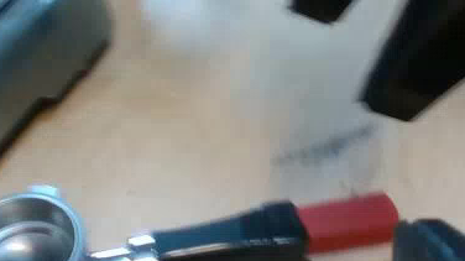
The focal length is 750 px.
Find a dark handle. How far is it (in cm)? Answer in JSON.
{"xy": [265, 238], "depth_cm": 34.5}
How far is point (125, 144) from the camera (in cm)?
41.8
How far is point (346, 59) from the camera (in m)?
0.465
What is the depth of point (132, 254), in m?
0.342
